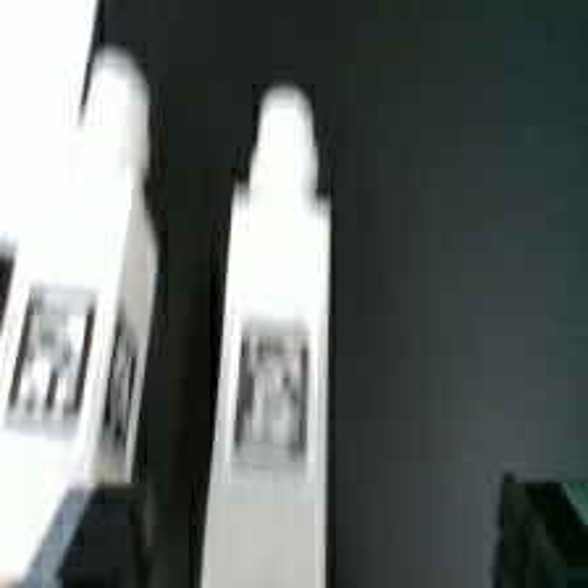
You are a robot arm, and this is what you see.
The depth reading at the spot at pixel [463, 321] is 6.1 in.
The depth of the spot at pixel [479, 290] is 6.3 in.
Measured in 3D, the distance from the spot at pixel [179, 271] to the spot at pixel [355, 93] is 3.3 in.
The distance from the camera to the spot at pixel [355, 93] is 6.9 in.
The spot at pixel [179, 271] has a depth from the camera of 6.0 in.
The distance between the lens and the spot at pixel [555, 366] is 6.1 in.
